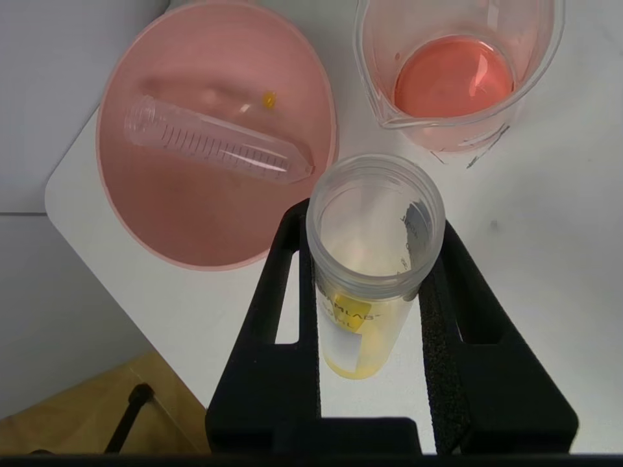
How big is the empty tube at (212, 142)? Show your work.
Physical size ≈ 11.9 cm
Edges: (125, 114), (308, 174)
Apparent size = √((308 - 125)² + (174 - 114)²) = 193 px
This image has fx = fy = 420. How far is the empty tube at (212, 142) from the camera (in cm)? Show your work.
Depth = focal length × physical size / apparent size = 420 × 11.9 / 193 = 25.9 cm
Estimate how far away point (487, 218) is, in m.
0.26
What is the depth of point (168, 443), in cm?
129.2
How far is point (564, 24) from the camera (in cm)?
24.5
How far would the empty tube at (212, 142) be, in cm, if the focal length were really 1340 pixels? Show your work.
Depth = focal length × physical size / apparent size = 1340 × 11.9 / 193 = 82.6 cm
